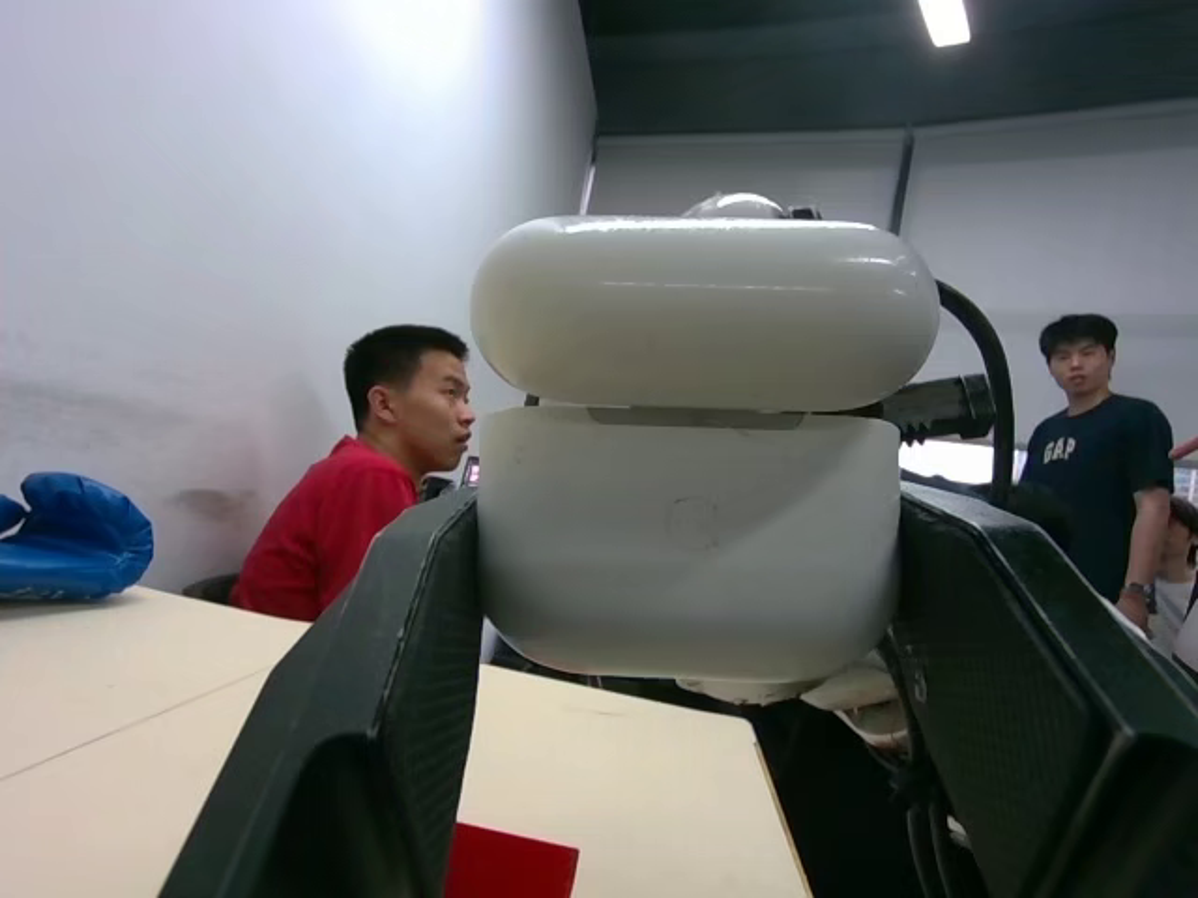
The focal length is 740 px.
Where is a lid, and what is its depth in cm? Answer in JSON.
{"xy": [704, 311], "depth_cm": 7.8}
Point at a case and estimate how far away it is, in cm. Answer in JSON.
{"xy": [689, 543], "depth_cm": 8.6}
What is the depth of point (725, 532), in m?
0.085
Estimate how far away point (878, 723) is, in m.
0.247
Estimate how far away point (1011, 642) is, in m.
0.065
